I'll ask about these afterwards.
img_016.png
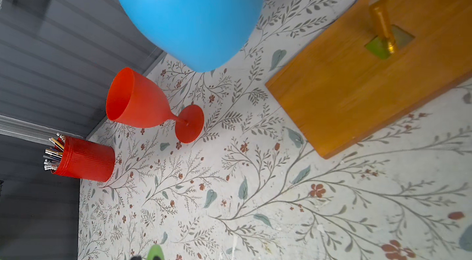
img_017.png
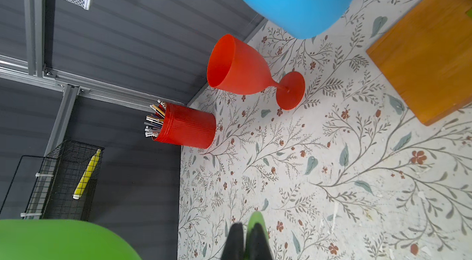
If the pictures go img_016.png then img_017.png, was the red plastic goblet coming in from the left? yes
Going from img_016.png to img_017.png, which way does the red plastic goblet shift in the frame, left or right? right
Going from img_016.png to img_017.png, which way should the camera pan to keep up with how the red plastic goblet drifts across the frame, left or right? right
